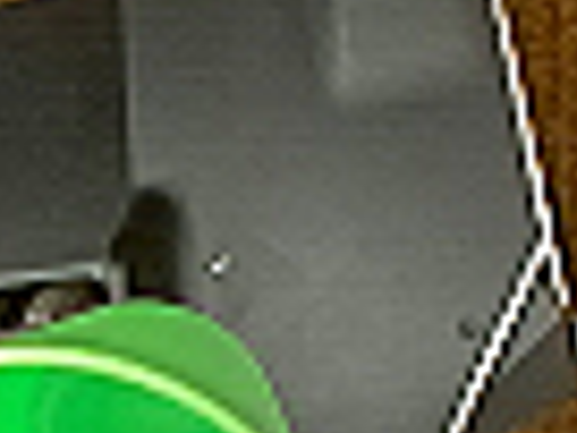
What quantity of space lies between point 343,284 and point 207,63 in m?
0.163

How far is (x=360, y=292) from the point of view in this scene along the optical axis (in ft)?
1.401

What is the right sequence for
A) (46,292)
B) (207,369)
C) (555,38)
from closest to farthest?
1. (207,369)
2. (46,292)
3. (555,38)

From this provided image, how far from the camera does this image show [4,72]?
564mm

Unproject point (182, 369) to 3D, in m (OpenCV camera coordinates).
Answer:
(-0.018, 0.026, 0.127)

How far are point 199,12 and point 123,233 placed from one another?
15.2 centimetres

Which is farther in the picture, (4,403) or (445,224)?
(445,224)

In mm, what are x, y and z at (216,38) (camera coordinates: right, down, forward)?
(-46, -112, 481)

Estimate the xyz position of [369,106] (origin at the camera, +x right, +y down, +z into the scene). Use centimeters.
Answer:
(4.5, -6.3, 45.1)

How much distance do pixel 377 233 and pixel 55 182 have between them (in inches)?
9.04

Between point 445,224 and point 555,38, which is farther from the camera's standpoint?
point 555,38

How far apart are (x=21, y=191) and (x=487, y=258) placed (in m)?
0.315

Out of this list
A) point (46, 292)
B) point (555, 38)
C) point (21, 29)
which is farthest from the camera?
point (555, 38)

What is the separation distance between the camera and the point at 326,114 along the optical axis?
45.6cm

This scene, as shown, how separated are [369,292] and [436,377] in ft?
0.184

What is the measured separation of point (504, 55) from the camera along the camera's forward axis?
436 millimetres

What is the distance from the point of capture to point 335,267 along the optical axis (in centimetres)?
43.4

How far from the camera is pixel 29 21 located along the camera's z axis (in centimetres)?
57.5

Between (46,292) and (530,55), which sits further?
(530,55)

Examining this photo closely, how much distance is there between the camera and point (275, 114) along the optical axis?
463 millimetres

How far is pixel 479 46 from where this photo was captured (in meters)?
0.440

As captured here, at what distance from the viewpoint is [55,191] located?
0.518 meters

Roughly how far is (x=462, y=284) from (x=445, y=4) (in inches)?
6.27
